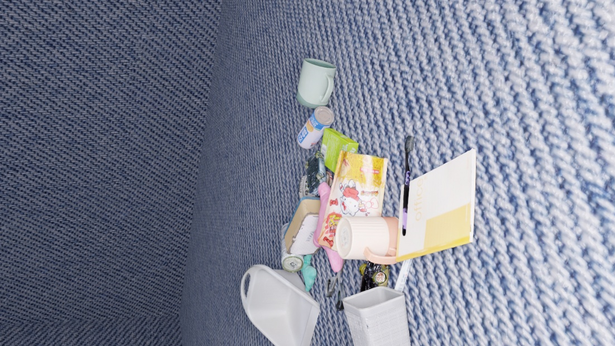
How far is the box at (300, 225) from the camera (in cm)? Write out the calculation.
Edges: (304, 196), (300, 255)
Physical size ≈ 14.4 cm
Size in the image = √((304 − 300)² + (255 − 196)²) = 59 px
Focal length ≈ 510 px
Distance = focal length × physical size ÷ size in the image = 510 × 14.4 ÷ 59 = 124.5 cm
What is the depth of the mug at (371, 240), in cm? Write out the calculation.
Edges: (335, 240), (397, 240)
Physical size ≈ 11.4 cm
Size in the image = 397 − 335 = 62 px
Distance = focal length × physical size ÷ size in the image = 510 × 11.4 ÷ 62 = 93.8 cm
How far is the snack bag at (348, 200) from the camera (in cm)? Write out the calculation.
Edges: (358, 153), (335, 250)
Physical size ≈ 20.1 cm
Size in the image = √((358 − 335)² + (250 − 153)²) = 100 px
Distance = focal length × physical size ÷ size in the image = 510 × 20.1 ÷ 100 = 102.5 cm
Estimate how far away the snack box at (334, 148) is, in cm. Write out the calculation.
Edges: (323, 133), (357, 152)
Physical size ≈ 9.1 cm
Size in the image = √((357 − 323)² + (152 − 133)²) = 39 px
Distance = focal length × physical size ÷ size in the image = 510 × 9.1 ÷ 39 = 119.0 cm
